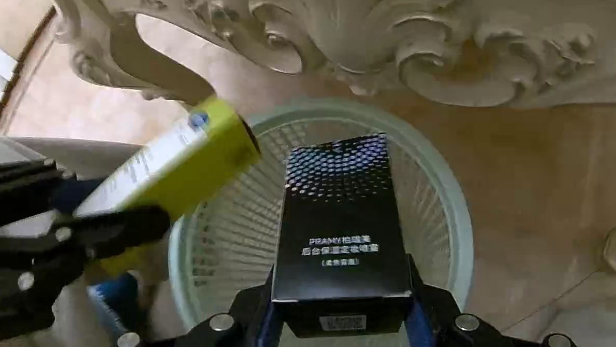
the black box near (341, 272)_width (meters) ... 0.039
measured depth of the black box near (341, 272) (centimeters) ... 9.1
